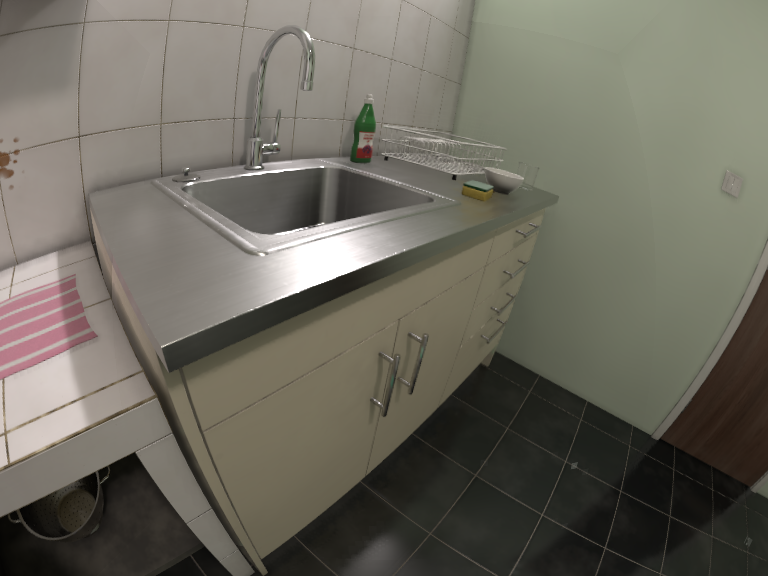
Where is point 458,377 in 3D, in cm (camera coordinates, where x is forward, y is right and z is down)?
(124.8, 27.9, 33.5)

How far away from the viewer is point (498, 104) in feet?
4.555

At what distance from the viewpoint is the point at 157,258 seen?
1.159ft

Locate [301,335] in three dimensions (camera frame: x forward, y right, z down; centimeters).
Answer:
(43.6, -10.6, 6.1)

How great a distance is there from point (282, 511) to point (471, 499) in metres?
0.718

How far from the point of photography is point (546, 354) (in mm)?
1617

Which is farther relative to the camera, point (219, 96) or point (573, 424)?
point (573, 424)

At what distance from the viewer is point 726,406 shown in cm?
100.2

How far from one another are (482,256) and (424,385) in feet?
1.285

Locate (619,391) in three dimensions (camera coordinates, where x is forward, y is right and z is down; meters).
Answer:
(1.391, 1.170, 0.514)

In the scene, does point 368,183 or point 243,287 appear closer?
point 243,287

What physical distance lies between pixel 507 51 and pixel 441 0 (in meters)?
0.388

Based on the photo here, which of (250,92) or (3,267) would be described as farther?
(250,92)

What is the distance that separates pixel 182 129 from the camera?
0.668m

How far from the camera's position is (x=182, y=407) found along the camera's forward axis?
1.047 ft

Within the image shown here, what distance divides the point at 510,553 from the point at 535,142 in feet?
5.292

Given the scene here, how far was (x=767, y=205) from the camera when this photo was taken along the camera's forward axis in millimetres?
729

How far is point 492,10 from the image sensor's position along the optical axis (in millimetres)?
1211

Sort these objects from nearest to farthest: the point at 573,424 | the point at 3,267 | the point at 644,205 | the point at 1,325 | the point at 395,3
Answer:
the point at 1,325
the point at 3,267
the point at 395,3
the point at 644,205
the point at 573,424

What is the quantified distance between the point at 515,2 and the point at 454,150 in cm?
83.1

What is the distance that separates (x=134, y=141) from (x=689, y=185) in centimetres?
182.3

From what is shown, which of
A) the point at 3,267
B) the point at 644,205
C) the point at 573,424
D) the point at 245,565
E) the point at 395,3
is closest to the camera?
the point at 3,267

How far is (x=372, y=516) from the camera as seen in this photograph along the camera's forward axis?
940 mm
